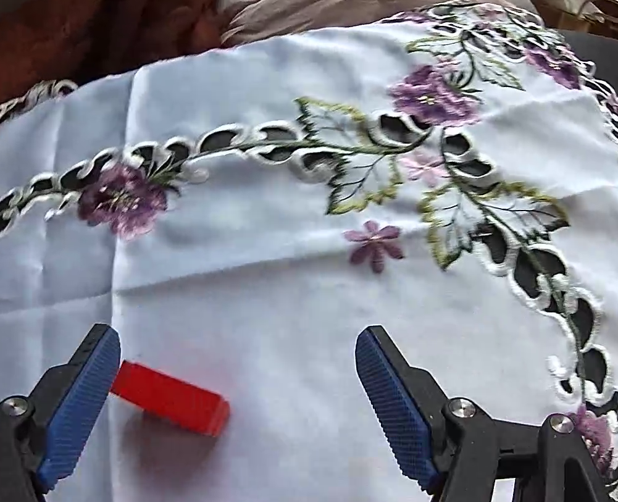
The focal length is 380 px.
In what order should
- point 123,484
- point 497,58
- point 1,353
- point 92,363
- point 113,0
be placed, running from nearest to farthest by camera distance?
point 92,363, point 123,484, point 1,353, point 497,58, point 113,0

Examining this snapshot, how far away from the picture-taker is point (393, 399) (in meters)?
0.09

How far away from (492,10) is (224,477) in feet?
1.44

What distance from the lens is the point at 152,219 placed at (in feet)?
0.63

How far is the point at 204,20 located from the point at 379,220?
0.39 metres

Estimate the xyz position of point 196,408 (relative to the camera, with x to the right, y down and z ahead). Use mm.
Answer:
(-36, 54, 118)

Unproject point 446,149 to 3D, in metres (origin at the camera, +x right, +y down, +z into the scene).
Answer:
(0.083, -0.058, 0.210)

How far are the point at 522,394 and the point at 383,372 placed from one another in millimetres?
91

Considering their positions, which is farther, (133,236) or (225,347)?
(133,236)

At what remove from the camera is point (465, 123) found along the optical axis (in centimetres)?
21.9

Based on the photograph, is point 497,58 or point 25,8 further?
point 25,8

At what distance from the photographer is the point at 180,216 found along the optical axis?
0.631 feet

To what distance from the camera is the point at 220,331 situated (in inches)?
6.35

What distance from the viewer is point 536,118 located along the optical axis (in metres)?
0.22

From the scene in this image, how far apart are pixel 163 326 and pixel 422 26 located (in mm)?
311

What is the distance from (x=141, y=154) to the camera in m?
0.22

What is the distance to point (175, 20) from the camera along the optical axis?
0.39 metres

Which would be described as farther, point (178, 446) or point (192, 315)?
point (192, 315)

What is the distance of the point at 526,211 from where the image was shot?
7.35 inches

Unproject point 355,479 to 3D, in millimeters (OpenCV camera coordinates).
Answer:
(22, 89, 129)

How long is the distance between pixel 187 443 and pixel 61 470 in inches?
3.18

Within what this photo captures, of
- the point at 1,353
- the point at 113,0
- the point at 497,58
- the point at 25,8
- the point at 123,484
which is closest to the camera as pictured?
the point at 123,484
